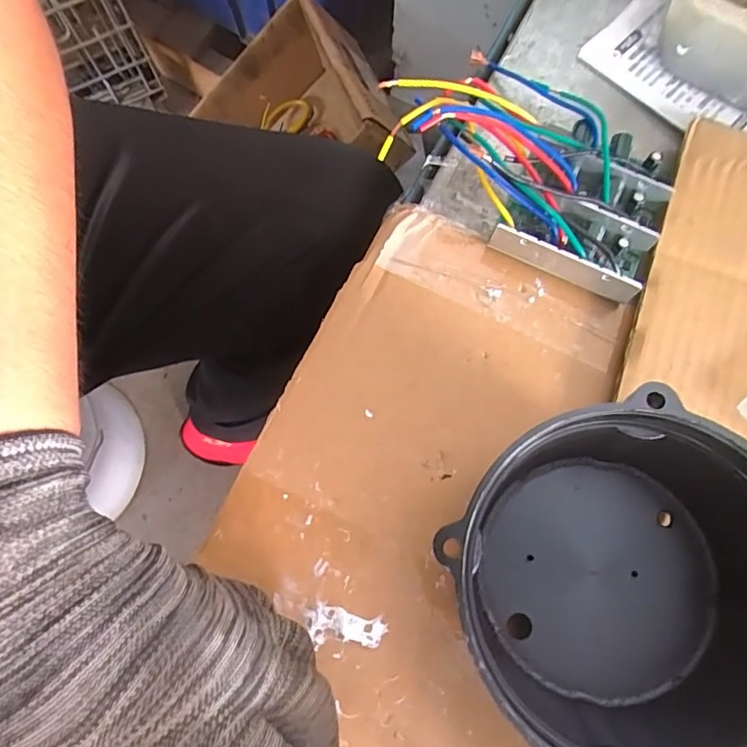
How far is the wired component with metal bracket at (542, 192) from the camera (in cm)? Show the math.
Opposite edges: (380, 86), (660, 226)
Physical span ≈ 17.8 cm
Span in the image = sqrt((660 - 380)^2 + (226 - 86)^2) = 313 px
Focal length ≈ 530 px
Distance = focal length * physical span / span in the image = 530 * 17.8 / 313 = 30.1 cm
